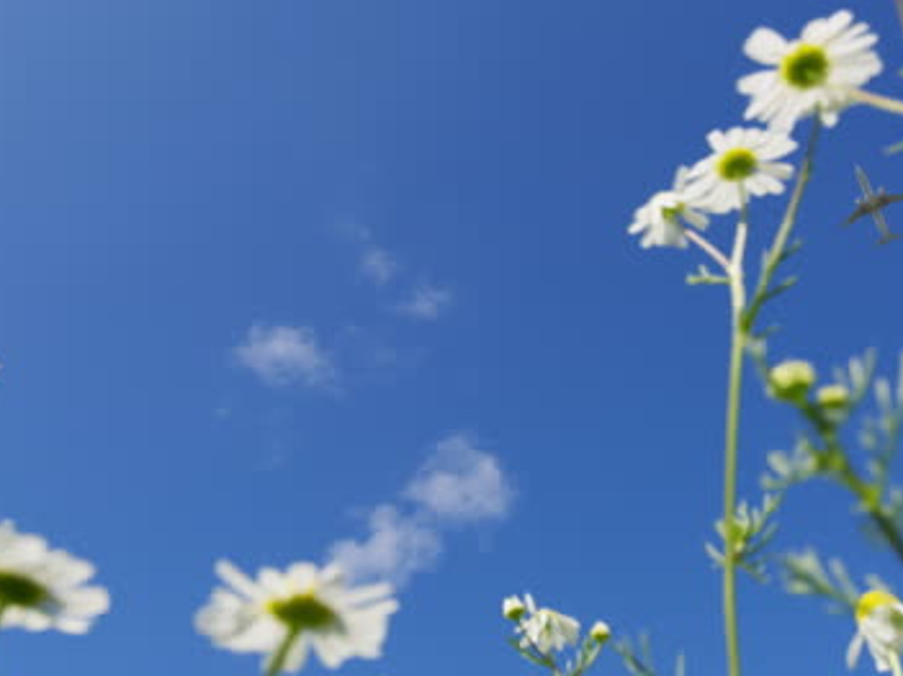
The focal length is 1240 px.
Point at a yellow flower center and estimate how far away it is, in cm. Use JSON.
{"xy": [11, 587], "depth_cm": 21.3}
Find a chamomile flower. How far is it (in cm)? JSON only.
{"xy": [9, 579], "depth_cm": 21.3}
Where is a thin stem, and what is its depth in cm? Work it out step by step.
Location: (783, 230)
Endpoints: (747, 330), (821, 124)
Size in the image = √((821 - 747)² + (330 - 124)²) = 219 px
Real size ≈ 5.0 cm
Distance from the camera = focal length × real size / size in the image = 1240 × 5.0 / 219 = 28.3 cm
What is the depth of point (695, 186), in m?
0.375
